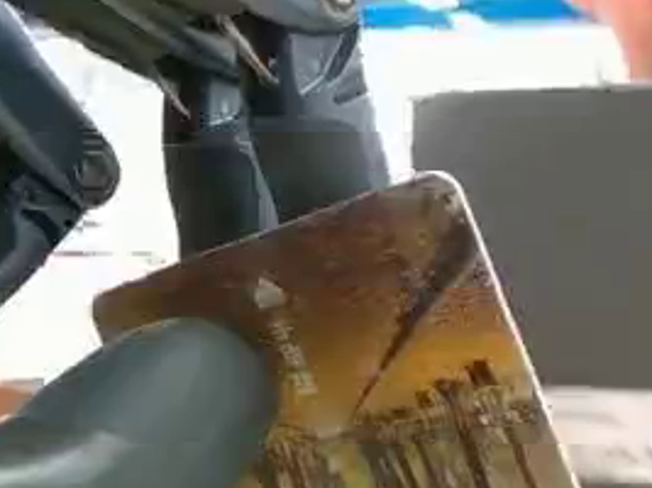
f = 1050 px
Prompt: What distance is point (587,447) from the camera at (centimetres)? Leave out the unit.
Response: 32.9

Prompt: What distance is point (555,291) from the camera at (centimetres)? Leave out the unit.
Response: 32.6

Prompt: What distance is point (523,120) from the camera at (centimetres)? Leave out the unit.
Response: 32.0

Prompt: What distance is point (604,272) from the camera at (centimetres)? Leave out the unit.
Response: 31.9

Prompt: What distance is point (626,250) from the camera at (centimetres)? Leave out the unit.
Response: 31.5

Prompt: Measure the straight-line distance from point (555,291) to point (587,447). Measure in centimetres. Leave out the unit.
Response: 5.0

